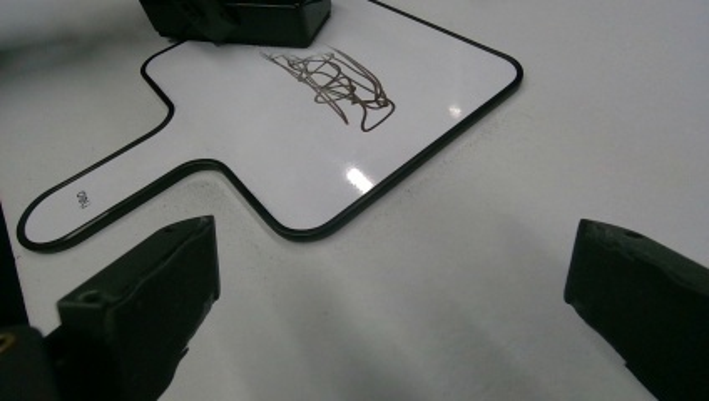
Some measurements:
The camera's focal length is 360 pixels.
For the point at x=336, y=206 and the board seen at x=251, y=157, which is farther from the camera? board seen at x=251, y=157
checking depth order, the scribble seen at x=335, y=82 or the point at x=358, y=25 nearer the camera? scribble seen at x=335, y=82
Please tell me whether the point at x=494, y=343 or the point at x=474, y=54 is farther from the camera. point at x=474, y=54
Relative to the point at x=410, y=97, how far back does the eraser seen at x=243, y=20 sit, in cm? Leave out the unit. 3.9
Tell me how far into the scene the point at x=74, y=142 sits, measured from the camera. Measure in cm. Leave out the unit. 21.6
